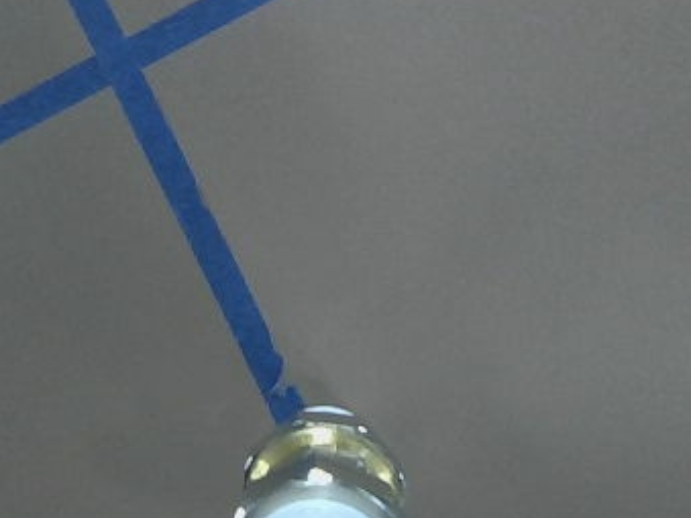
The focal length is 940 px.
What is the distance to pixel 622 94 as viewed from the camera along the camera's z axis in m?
0.269

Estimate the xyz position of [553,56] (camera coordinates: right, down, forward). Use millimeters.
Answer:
(58, -57, 268)

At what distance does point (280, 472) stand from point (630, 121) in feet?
0.448

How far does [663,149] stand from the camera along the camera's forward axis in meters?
0.270

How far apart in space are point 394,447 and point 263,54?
12.0cm

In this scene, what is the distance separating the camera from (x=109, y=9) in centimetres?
26.9

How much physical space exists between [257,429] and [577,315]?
97 mm

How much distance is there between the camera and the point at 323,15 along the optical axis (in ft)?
0.881

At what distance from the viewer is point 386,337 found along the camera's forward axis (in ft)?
0.905

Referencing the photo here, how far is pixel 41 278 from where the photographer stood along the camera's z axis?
27.7 centimetres

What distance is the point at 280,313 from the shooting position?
0.276 metres

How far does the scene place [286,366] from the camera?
10.92 inches

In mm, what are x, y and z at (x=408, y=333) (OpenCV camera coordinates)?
(18, 21, 276)

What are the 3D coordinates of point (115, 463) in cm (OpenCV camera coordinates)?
(-6.9, 6.1, 28.1)

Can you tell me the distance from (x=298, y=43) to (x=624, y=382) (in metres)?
0.133

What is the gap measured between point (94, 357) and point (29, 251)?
37 millimetres

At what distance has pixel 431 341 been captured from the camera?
0.905ft

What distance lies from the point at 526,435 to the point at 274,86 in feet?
0.403
